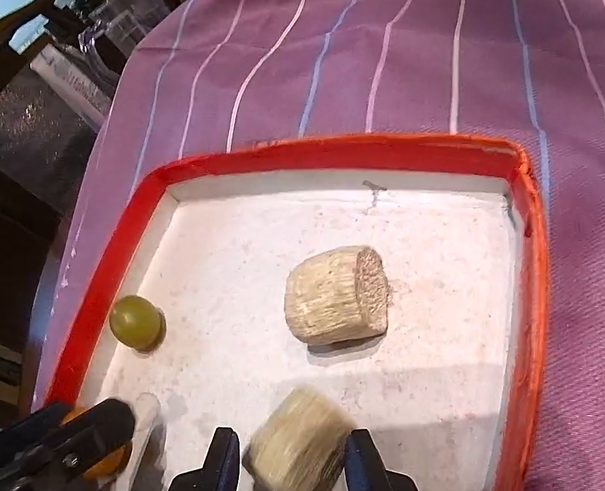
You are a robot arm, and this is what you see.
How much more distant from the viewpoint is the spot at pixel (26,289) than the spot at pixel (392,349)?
Looks like 79.7 cm.

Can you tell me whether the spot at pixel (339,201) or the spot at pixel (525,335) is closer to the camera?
I'd say the spot at pixel (525,335).

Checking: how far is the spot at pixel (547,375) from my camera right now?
Around 11.1 cm.

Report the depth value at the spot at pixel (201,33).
Maybe 28.8 cm.

